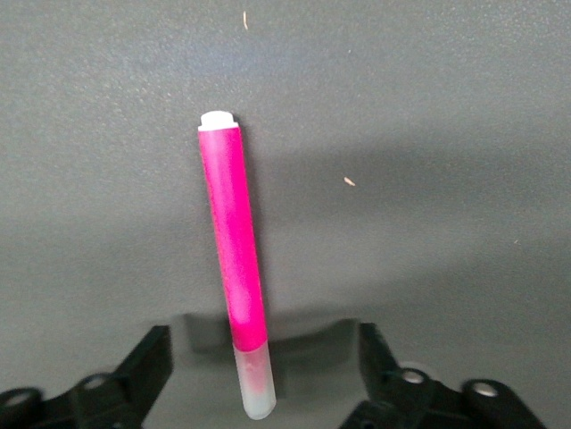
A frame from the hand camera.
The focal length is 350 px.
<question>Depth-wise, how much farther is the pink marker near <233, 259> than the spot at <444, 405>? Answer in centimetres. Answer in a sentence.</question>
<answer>Along the depth axis, the pink marker near <233, 259> lies beyond the spot at <444, 405> by 4.0 cm.</answer>
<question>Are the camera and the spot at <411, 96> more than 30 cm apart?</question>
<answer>no</answer>
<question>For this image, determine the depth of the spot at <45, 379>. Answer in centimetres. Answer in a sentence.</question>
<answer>By my estimate, the spot at <45, 379> is 17.4 cm from the camera.</answer>
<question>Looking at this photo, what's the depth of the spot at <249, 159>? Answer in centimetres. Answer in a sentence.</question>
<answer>Seen from the camera, the spot at <249, 159> lies at a depth of 14.4 cm.</answer>
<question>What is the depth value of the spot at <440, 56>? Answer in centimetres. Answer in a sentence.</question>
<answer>The distance between the camera and the spot at <440, 56> comes out to 13.2 cm.</answer>
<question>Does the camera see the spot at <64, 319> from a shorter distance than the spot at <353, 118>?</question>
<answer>no</answer>
